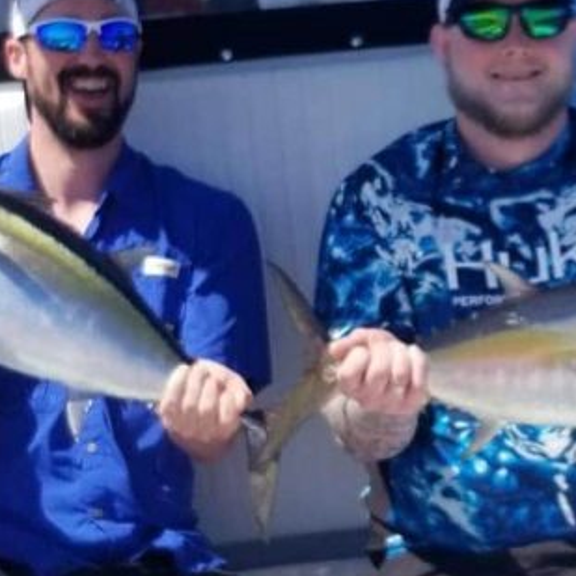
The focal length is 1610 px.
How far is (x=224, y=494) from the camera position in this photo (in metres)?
3.35

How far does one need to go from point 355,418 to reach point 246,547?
0.95m

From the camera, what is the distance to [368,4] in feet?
11.4

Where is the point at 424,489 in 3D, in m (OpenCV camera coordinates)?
(0.23, 0.34, 2.68)

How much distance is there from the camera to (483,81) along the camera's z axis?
2.68 metres

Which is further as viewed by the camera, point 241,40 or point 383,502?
point 241,40

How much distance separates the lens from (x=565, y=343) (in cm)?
223

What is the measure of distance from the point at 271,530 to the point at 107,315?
121 centimetres

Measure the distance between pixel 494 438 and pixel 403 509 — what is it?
0.22 m

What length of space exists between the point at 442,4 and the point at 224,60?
78 centimetres

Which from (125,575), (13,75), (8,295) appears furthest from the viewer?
(13,75)

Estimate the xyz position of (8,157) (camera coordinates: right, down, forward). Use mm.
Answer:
(-525, -246, 3055)

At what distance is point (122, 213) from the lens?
2962mm

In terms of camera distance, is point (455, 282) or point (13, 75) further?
point (13, 75)

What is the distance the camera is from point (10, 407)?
2831 mm

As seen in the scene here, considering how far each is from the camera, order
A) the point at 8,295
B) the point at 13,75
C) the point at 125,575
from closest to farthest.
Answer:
the point at 8,295 → the point at 125,575 → the point at 13,75

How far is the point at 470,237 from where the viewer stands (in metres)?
2.70

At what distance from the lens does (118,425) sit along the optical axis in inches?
111

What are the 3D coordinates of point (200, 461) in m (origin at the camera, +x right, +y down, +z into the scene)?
(-0.16, 0.31, 2.87)

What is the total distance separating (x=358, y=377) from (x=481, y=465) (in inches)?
17.9

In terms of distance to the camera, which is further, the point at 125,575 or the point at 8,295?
the point at 125,575

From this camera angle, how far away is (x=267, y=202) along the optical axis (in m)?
3.35

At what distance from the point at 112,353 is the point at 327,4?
56.0 inches
